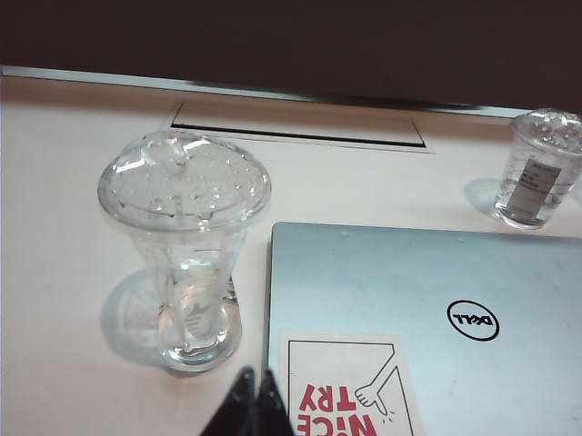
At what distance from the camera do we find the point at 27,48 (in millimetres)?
652

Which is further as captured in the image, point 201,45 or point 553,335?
point 201,45

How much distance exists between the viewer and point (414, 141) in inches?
24.83

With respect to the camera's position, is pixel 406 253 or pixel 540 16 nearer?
pixel 406 253

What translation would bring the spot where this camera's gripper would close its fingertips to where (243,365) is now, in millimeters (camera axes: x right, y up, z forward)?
(-31, -70, 208)

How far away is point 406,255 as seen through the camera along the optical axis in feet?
1.262

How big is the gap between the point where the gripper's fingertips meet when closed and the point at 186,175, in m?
0.155

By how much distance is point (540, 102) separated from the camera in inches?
28.39

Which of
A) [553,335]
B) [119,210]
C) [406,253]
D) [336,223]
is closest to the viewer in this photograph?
[119,210]

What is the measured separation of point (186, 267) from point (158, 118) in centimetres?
45.4

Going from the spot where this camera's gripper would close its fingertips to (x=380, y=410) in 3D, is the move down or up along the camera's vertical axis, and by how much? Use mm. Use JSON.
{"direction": "down", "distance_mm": 85}

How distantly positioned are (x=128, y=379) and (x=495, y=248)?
13.45 inches

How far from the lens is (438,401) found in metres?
0.274

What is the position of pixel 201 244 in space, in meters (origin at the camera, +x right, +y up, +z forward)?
(-0.049, -0.013, 0.208)

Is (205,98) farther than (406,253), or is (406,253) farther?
(205,98)

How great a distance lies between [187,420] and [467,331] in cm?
21.4

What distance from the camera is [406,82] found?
2.279 feet

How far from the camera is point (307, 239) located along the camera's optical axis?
1.280 feet

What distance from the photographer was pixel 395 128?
66.1 cm

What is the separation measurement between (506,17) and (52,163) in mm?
665

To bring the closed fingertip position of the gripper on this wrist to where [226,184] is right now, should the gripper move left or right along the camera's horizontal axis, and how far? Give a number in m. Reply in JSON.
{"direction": "left", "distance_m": 0.031}

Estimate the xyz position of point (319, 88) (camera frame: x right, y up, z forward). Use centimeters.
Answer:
(3.5, 22.1, 69.9)

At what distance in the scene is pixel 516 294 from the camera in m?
0.359

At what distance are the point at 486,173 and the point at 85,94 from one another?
0.614 meters

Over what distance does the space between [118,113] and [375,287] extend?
0.472m

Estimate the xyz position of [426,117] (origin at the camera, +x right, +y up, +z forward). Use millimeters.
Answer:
(219, 174, 708)

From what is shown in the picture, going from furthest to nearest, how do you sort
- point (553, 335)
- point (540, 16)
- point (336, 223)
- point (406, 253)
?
point (540, 16) → point (336, 223) → point (406, 253) → point (553, 335)
